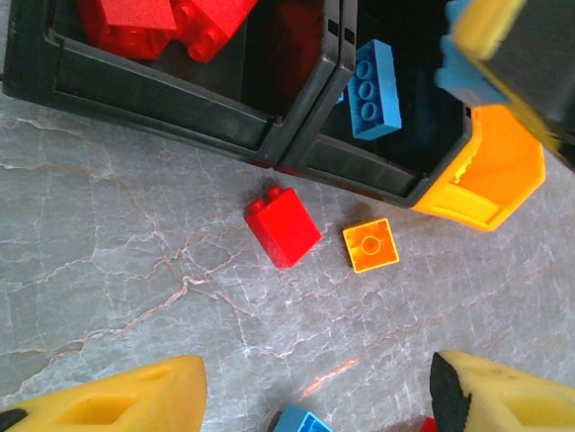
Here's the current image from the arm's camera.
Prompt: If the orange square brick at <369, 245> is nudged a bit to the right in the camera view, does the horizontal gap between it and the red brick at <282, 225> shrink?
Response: No.

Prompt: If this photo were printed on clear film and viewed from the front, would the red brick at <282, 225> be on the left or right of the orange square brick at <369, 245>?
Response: Left.

